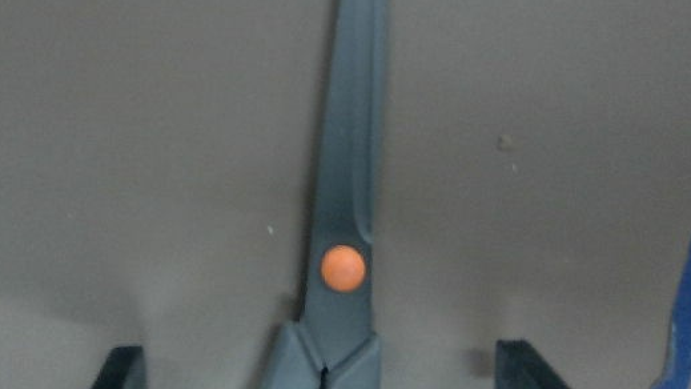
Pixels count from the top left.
The gripper tips — how far from the scissors at (346, 200), in inches? Round it. Answer in a sentence.

The Euclidean distance from the gripper fingertips to the scissors at (346, 200) is 2 in.

